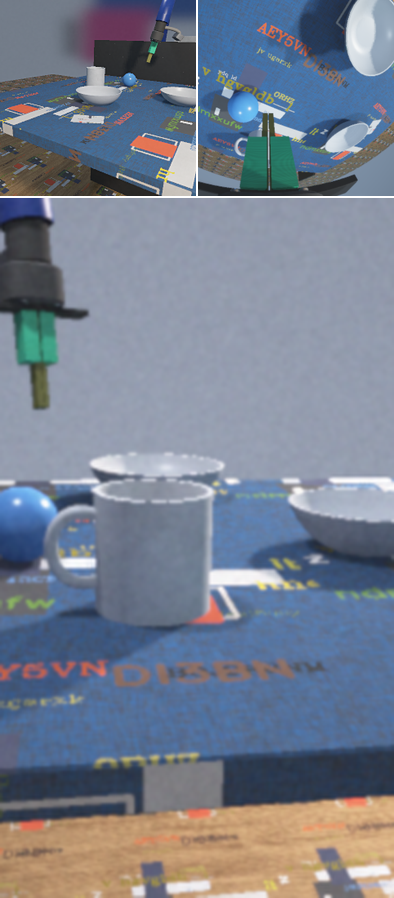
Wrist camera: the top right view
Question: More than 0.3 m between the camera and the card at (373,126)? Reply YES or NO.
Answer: YES

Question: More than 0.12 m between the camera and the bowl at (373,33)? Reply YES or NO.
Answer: YES

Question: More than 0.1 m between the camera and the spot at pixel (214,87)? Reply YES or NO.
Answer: YES

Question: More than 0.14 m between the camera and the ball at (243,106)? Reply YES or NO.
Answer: YES

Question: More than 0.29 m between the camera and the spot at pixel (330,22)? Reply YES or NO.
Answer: NO

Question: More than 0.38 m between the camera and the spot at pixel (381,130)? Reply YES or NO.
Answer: YES

